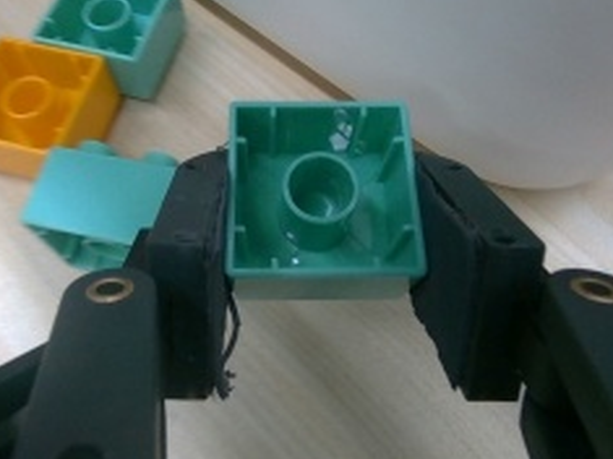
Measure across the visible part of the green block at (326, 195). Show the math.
Actual span ≈ 3.3 cm
Edges: (326, 103), (326, 296)
Span in pixels = 296 - 103 = 193 px
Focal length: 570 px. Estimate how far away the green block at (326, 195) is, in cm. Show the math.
Depth = focal length * actual span / span in pixels = 570 * 3.3 / 193 = 9.7 cm
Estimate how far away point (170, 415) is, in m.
0.13
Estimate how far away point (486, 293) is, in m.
0.07
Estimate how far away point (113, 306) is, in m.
0.07
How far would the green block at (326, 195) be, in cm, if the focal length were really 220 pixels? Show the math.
Depth = focal length * actual span / span in pixels = 220 * 3.3 / 193 = 3.8 cm
